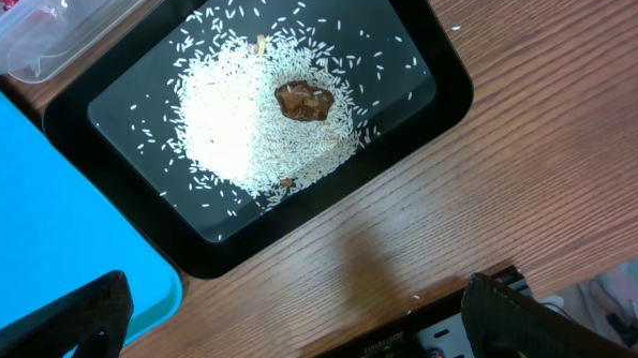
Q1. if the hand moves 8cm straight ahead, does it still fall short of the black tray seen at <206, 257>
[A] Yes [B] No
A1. A

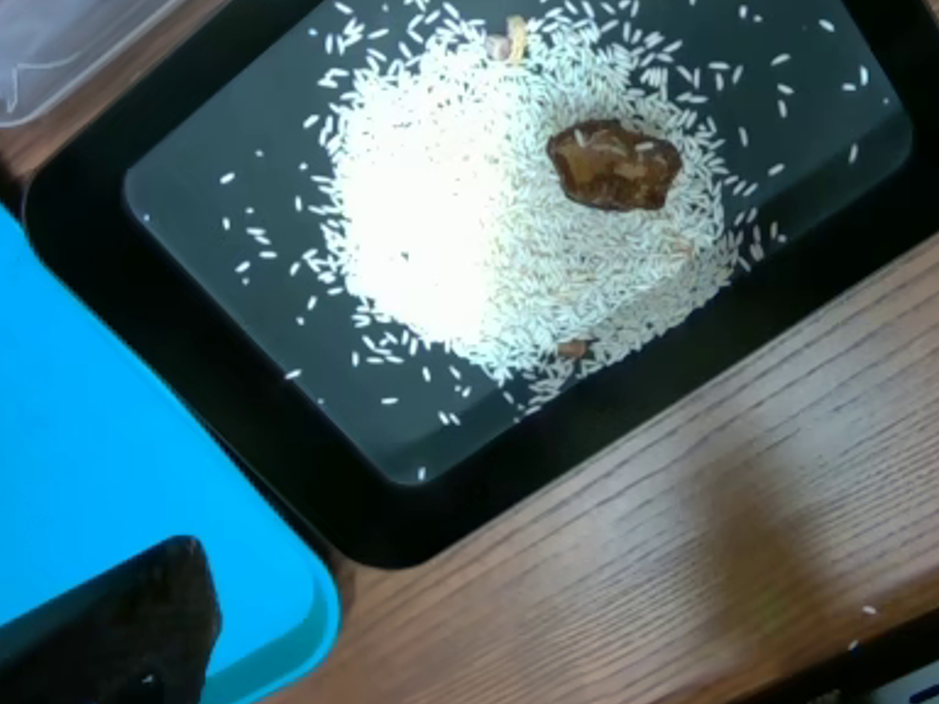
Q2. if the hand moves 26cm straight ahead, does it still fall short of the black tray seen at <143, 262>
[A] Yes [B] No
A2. B

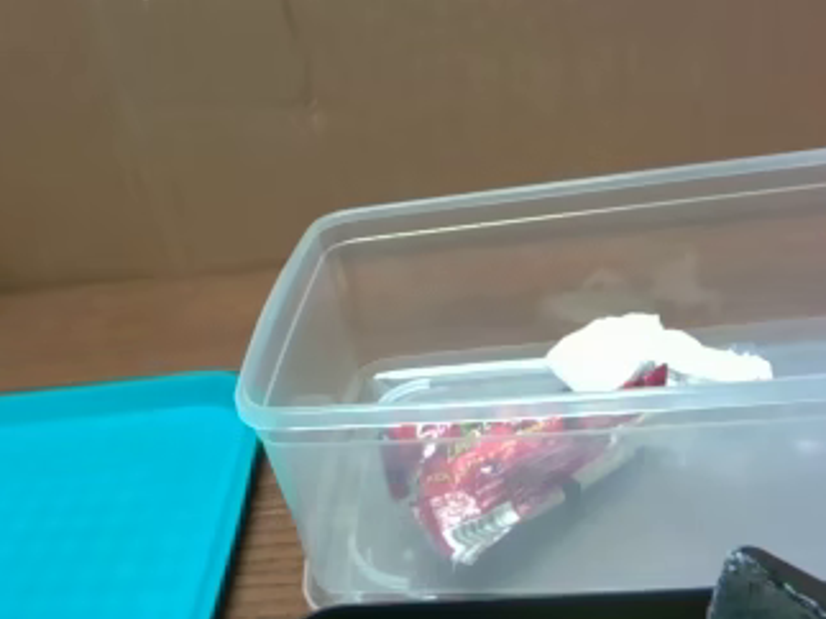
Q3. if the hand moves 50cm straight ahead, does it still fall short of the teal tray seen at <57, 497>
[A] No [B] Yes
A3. A

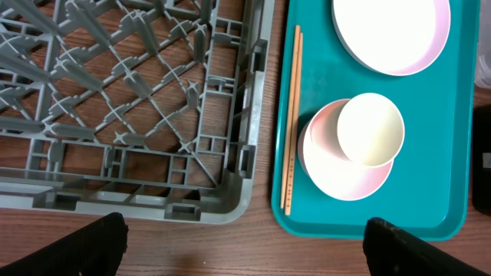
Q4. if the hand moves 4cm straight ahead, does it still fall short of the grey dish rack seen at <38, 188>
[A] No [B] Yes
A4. B

